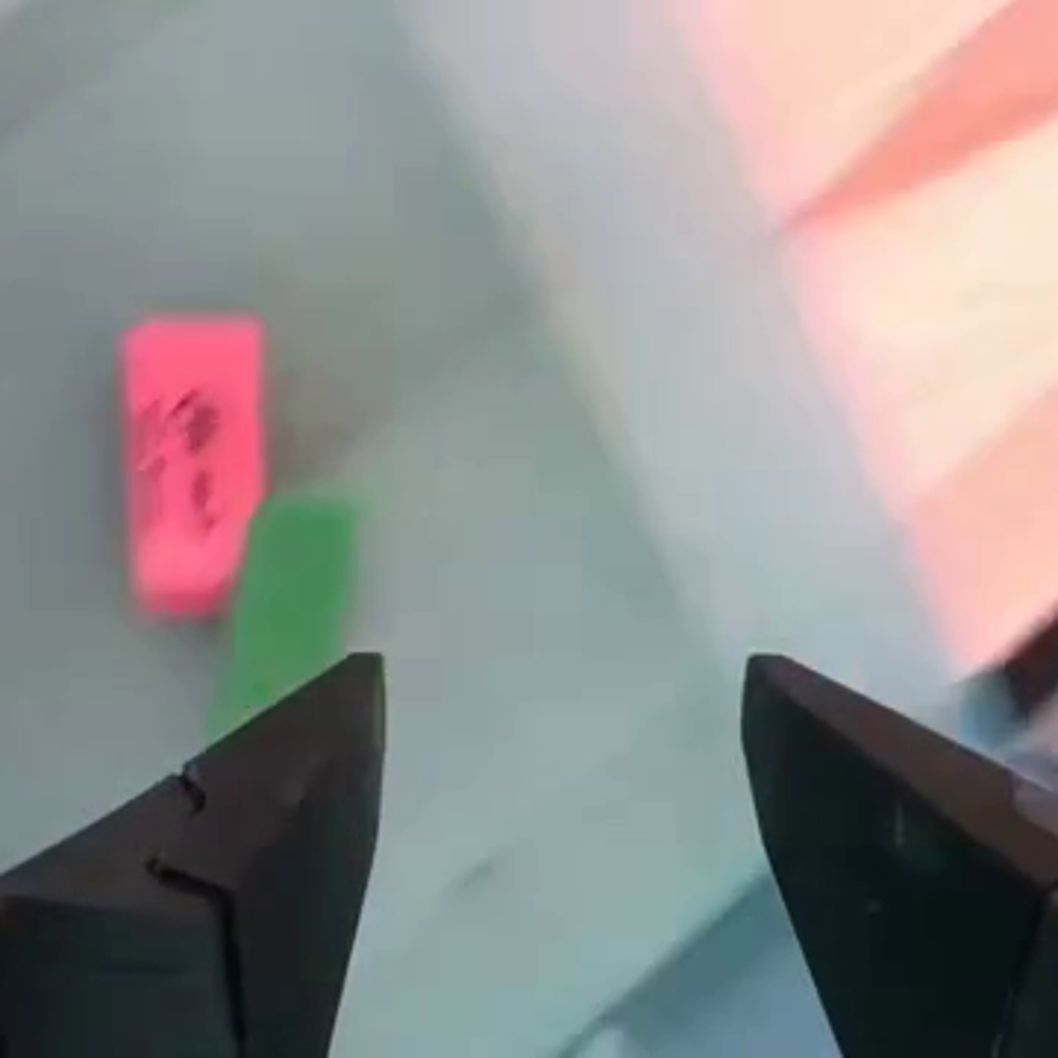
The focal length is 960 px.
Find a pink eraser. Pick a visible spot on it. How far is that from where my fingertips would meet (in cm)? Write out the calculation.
Where the fingertips would meet: pixel (583, 704), depth ≈ 11.0 cm
Pink eraser: pixel (192, 459), depth ≈ 16.8 cm
Forward = object depth - fingertip depth = 16.8 - 11.0 = 5.8 cm
Right of the fingertips ≈ -6.3 cm
Down from the fingertips ≈ -3.3 cm
Straight-line distance = √(forward² + right² + down²) = √(5.8² + (-6.3)² + (-3.3)²) = 9.2 cm
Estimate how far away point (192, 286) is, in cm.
17.2
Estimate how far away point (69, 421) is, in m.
0.171
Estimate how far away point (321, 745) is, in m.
0.079
